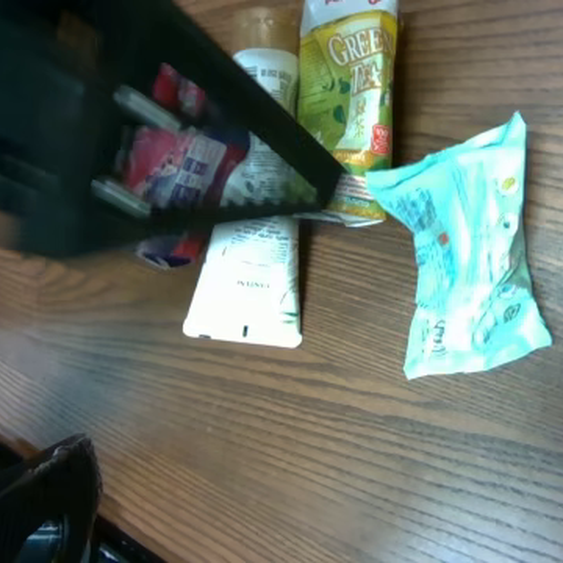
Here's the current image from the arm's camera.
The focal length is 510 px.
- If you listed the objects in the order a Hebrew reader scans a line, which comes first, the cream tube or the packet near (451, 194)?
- The packet
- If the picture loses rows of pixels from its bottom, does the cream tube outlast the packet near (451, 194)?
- No
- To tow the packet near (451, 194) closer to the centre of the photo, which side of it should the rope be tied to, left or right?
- Left
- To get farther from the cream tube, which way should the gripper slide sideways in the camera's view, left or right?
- Right
